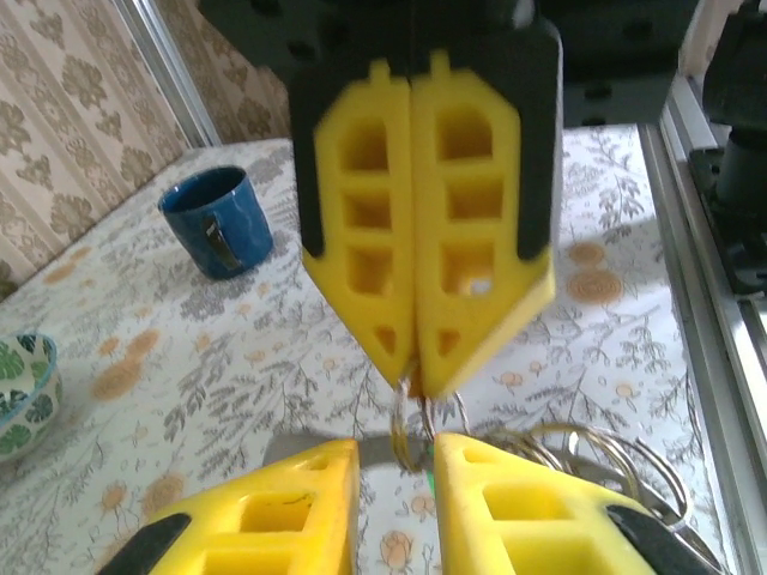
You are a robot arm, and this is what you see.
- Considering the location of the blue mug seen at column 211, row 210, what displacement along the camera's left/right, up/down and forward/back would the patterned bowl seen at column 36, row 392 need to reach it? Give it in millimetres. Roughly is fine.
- Right: 94 mm; up: 144 mm; forward: 86 mm.
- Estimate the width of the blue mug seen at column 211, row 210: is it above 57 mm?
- Yes.
